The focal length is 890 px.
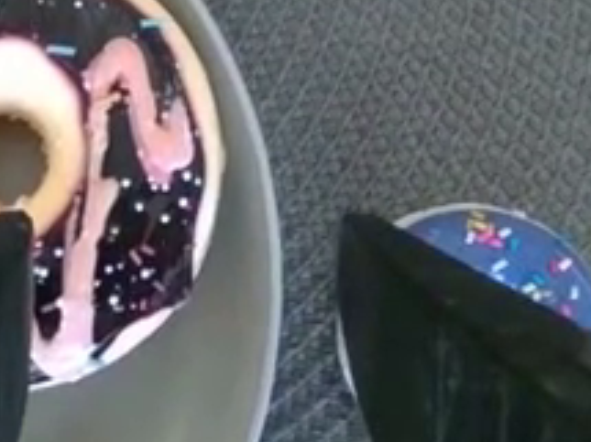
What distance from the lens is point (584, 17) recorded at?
0.200 metres

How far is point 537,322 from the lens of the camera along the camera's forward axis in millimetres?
84

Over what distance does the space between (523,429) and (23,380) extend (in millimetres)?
51

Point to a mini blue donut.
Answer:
(487, 262)

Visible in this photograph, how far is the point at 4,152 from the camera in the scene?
16.6cm

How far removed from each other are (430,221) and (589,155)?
44 millimetres

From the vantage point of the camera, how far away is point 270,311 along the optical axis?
0.161 meters

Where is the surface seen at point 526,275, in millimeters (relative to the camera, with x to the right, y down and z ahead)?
(40, 9, 171)

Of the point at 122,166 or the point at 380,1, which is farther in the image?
the point at 380,1

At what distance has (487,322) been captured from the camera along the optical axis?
8.3cm

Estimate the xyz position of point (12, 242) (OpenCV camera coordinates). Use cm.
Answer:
(-3.0, 0.3, 9.1)

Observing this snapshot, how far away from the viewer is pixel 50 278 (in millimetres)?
147

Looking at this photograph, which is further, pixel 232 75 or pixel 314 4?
pixel 314 4

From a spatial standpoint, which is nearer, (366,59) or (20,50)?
(20,50)

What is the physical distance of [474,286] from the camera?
9.2 cm

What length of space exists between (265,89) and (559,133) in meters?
0.061

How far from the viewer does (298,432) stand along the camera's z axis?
0.602ft

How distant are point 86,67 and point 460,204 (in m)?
0.083
